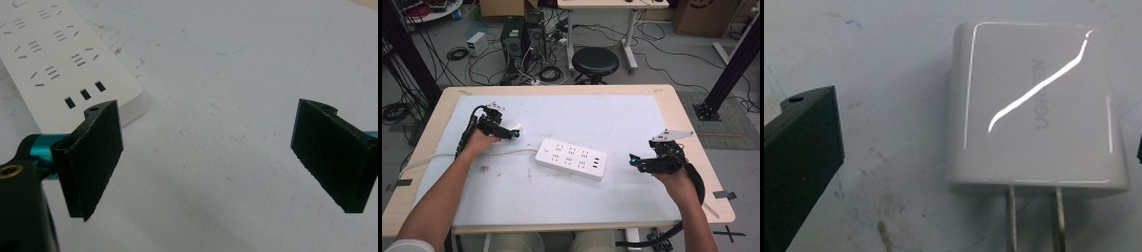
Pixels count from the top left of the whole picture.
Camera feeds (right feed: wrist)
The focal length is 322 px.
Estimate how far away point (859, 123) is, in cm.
10.9
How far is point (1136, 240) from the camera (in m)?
0.098
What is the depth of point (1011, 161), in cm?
7.8
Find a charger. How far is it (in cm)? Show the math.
Pixel: (1036, 111)
Opposite edges: (949, 135), (1121, 140)
Apparent span = sqrt((1121 - 949)^2 + (140 - 135)^2) = 172 px
Actual span: about 4.4 cm
Depth = focal length * actual span / apparent span = 322 * 4.4 / 172 = 8.2 cm
